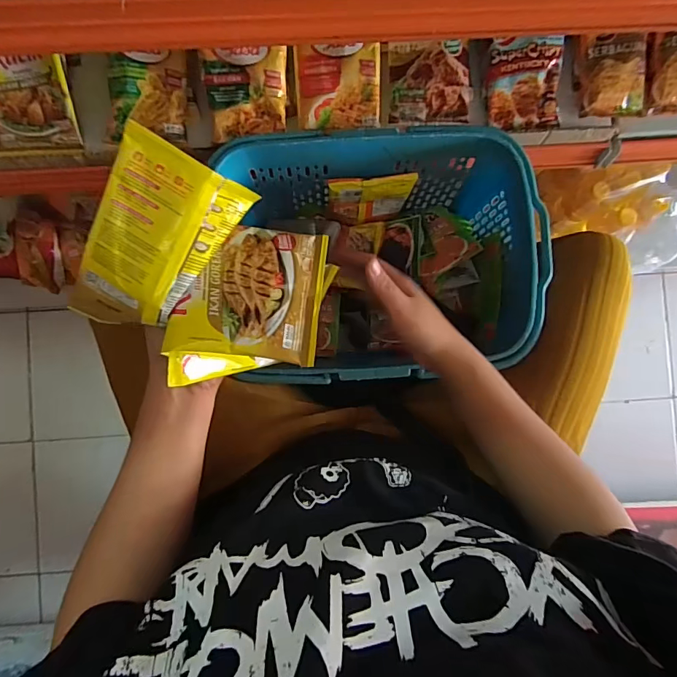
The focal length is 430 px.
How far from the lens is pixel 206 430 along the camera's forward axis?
1.204 ft

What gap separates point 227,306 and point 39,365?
3.227 ft

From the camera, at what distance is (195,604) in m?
0.238

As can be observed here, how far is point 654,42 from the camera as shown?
20.75 inches

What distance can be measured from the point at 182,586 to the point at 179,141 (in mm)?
488

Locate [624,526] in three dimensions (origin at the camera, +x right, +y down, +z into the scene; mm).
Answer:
(235, 155, 355)

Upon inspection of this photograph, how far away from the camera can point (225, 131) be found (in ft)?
1.701

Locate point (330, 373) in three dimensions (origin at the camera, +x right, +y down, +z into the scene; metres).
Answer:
(-0.009, 0.039, 0.482)

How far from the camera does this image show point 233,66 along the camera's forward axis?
492 mm

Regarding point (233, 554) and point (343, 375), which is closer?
point (233, 554)

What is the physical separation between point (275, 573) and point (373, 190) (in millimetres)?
470

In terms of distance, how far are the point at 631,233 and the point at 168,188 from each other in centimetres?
78.6

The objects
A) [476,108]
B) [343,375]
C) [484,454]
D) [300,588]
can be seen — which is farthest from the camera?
[476,108]

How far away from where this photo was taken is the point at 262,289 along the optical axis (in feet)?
0.994

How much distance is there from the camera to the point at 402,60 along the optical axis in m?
0.524

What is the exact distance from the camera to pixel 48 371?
1.057m

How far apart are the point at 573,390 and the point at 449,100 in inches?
14.58

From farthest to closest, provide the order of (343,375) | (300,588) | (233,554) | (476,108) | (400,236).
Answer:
1. (400,236)
2. (476,108)
3. (343,375)
4. (233,554)
5. (300,588)

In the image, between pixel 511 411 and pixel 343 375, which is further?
pixel 343 375

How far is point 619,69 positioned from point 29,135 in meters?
0.718

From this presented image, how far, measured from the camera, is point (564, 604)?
23.5cm

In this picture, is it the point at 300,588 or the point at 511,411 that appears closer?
the point at 300,588

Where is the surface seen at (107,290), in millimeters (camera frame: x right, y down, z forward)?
(-157, -32, 293)
